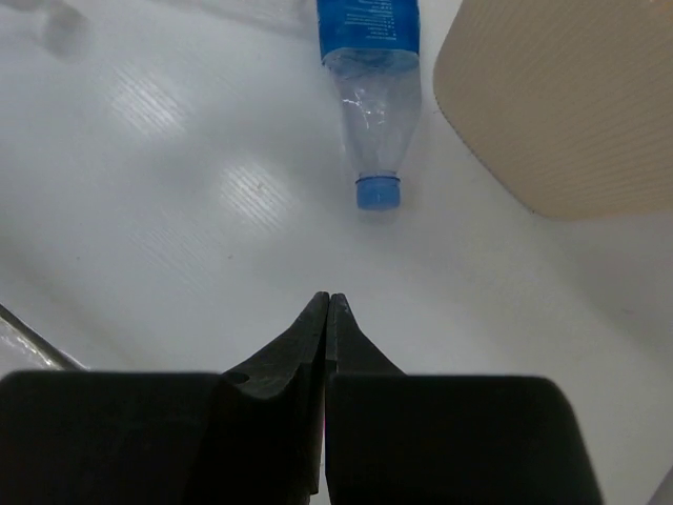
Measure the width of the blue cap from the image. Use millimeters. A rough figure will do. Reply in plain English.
Looks like 31 mm.
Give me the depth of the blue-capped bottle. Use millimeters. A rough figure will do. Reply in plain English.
299 mm or so.
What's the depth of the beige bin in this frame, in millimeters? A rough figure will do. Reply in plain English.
That's 221 mm.
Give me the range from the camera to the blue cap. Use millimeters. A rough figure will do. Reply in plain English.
Looks like 299 mm.
